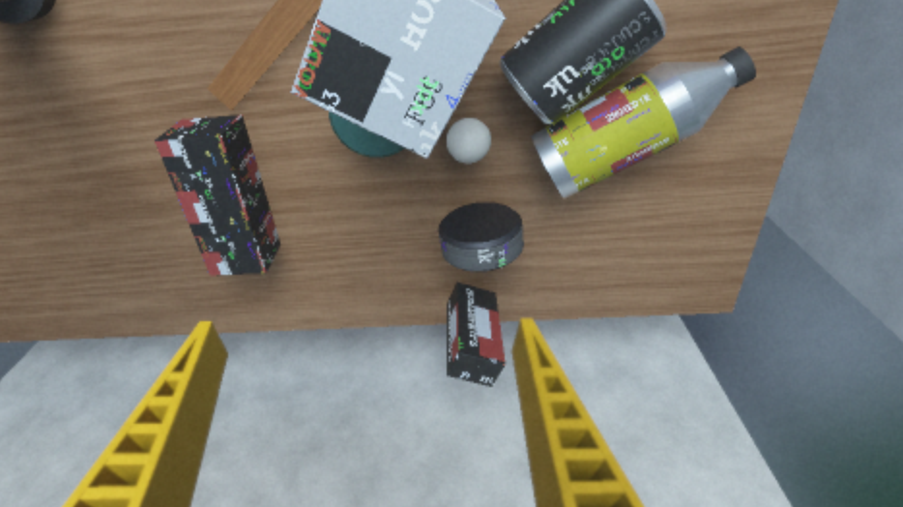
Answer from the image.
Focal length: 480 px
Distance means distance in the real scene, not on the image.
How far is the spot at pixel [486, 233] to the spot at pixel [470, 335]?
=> 4.7 inches
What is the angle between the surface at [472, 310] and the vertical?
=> 0 deg
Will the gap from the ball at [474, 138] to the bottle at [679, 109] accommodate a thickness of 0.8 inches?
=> yes
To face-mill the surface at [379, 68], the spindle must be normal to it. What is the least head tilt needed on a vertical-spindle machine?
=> 0 deg
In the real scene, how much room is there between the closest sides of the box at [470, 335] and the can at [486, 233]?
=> 2.9 inches
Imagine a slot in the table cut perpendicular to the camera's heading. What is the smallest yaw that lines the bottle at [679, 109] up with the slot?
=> 31 deg
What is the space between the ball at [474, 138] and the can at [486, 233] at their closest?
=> 2.3 inches
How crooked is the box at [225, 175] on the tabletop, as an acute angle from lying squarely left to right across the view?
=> 87 deg
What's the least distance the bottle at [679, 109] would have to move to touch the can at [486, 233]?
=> 1.8 inches
